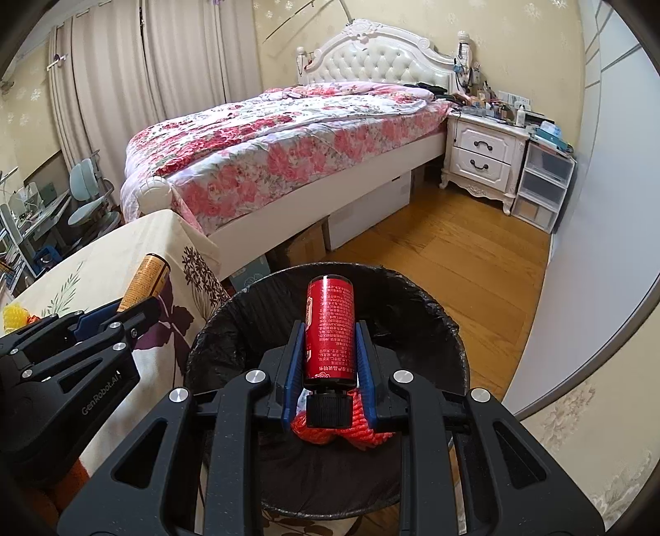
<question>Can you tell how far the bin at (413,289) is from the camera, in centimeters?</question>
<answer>About 26.5 centimeters from the camera.</answer>
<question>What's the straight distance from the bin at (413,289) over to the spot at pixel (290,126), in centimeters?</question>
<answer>approx 70.2 centimeters</answer>
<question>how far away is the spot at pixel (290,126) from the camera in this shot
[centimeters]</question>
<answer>73.1 centimeters or so.</answer>
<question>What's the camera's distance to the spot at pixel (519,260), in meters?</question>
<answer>It's 1.046 meters away.</answer>
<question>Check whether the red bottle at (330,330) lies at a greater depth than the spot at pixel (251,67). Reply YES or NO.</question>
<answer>NO</answer>
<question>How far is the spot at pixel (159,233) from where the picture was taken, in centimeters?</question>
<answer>Looks like 28.6 centimeters.</answer>
